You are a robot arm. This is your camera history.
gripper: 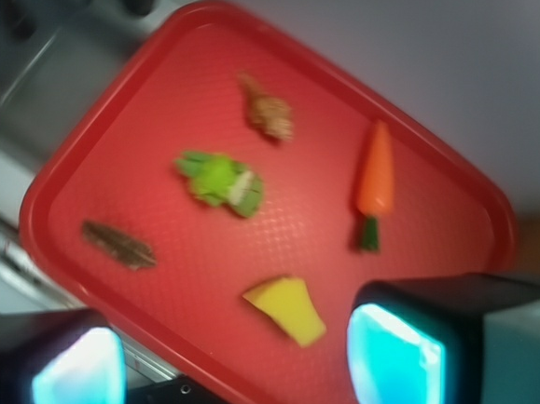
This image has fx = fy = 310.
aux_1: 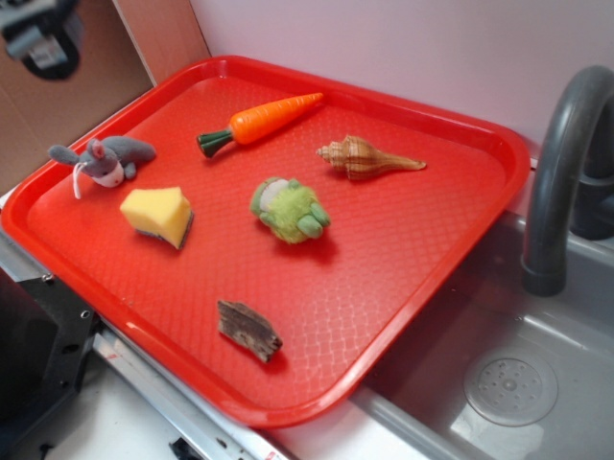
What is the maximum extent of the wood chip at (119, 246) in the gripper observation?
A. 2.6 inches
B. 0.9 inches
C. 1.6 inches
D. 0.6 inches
A

